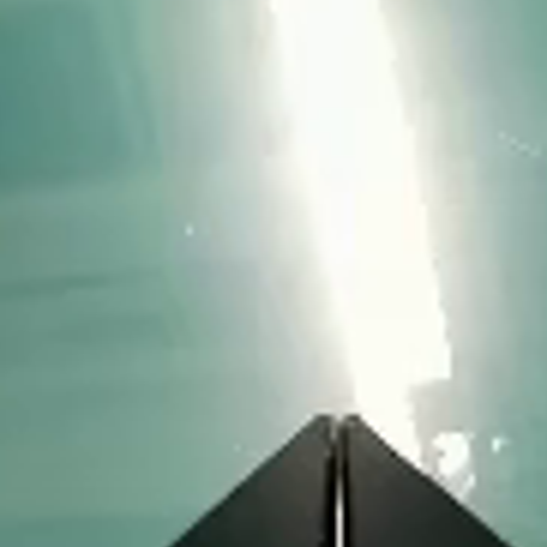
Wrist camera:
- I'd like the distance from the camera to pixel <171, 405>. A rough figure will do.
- Relative to the camera, pixel <171, 405> sits at a depth of 30 centimetres.
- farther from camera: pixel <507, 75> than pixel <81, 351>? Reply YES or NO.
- NO
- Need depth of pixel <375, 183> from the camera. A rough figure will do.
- In camera coordinates, pixel <375, 183> has a depth of 27 centimetres.
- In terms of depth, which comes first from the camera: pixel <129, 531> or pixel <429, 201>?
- Of the two, pixel <129, 531> and pixel <429, 201>, the one nearest the camera is pixel <429, 201>.
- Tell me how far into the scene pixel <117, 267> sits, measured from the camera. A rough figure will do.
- From the lens, pixel <117, 267> is about 30 centimetres away.
